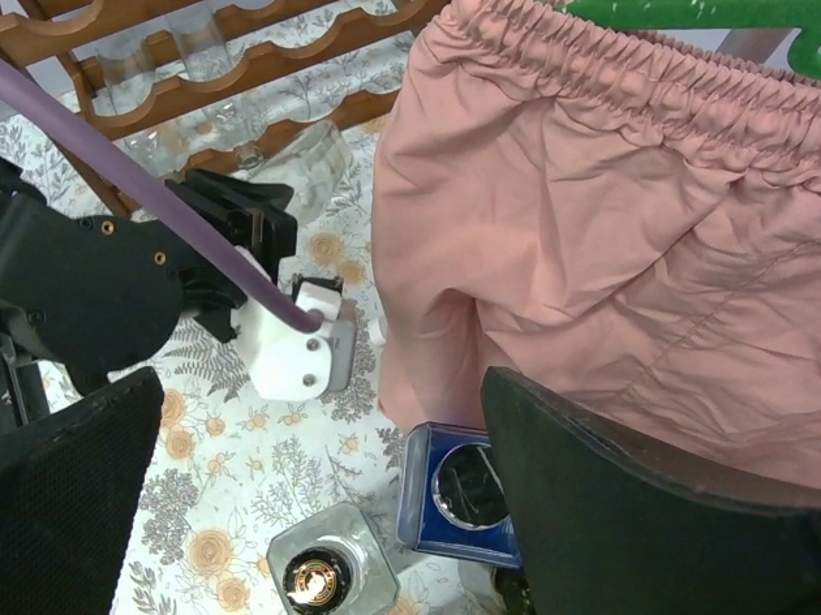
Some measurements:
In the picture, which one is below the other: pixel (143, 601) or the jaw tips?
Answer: In the picture, pixel (143, 601) is below the jaw tips.
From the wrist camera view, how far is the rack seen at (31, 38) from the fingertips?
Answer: 45.0 cm, roughly.
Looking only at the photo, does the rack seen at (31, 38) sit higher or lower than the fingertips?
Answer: In the photo, the rack seen at (31, 38) appears higher than the fingertips.
